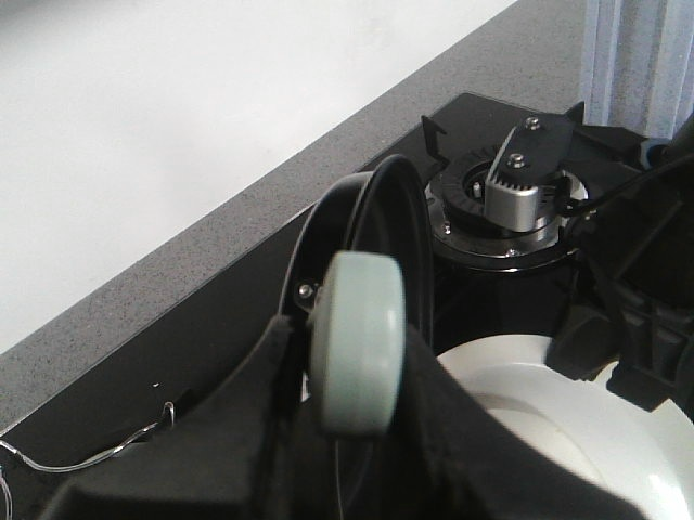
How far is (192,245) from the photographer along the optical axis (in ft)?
1.979

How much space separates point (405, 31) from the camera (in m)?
0.722

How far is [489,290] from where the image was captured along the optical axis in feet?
1.505

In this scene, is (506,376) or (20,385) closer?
(506,376)

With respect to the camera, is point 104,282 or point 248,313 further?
point 104,282

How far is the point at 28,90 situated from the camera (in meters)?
0.453

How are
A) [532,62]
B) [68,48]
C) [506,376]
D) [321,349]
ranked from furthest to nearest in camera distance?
[532,62]
[68,48]
[506,376]
[321,349]

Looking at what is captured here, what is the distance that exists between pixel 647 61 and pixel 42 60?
0.674 metres

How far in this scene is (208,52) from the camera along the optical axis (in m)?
0.546

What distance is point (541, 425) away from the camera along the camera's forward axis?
0.331 metres

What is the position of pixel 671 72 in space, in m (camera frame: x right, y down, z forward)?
(0.389, -0.197, 0.644)

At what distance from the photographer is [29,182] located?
48.6cm

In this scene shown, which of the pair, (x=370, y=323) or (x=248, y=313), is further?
(x=248, y=313)

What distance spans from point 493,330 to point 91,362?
14.50 inches

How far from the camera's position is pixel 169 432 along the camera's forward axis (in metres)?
0.072

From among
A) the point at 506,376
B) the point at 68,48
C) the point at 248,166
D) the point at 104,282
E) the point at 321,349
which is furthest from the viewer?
the point at 248,166

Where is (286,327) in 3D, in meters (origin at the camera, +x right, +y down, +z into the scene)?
(-0.013, 0.020, 0.117)

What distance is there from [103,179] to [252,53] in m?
0.204

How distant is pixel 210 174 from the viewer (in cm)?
61.4

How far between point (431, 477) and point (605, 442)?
299 mm

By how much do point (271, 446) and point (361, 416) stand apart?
0.023 meters

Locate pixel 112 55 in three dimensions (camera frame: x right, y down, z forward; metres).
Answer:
(-0.214, -0.164, 0.486)

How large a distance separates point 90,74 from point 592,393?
1.560 ft
